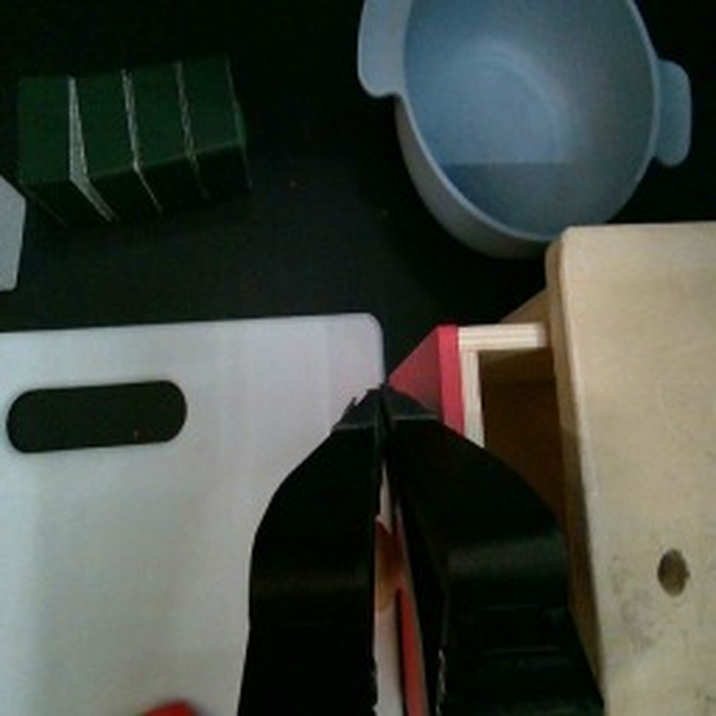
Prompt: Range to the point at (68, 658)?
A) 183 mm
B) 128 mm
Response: A) 183 mm

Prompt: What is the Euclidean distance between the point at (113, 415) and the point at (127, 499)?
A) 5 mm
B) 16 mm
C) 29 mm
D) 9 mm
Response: C) 29 mm

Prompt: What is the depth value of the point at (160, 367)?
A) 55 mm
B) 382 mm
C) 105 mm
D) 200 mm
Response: D) 200 mm

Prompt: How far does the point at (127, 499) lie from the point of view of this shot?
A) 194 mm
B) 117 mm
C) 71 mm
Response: A) 194 mm

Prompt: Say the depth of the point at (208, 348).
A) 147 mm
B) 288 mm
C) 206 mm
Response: C) 206 mm

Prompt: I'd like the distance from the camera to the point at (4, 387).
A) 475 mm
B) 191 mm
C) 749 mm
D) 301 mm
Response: B) 191 mm

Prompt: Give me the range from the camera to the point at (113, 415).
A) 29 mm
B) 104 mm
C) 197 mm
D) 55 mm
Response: C) 197 mm

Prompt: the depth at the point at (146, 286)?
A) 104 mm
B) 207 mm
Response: B) 207 mm

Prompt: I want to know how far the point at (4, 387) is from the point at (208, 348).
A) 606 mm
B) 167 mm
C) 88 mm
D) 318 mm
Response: C) 88 mm

